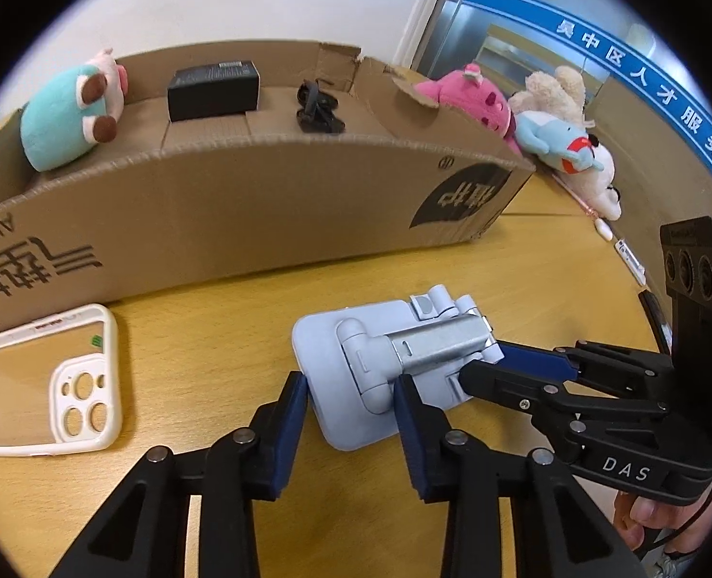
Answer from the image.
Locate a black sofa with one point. Not in frame.
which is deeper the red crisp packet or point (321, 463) Not in the image.
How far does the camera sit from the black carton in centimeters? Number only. 22.4
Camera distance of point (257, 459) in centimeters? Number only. 6.7
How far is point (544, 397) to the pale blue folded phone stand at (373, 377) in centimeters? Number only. 7.5
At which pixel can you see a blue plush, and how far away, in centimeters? (555, 142), 37.5 centimeters
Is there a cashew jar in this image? No.
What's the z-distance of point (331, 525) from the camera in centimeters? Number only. 9.7
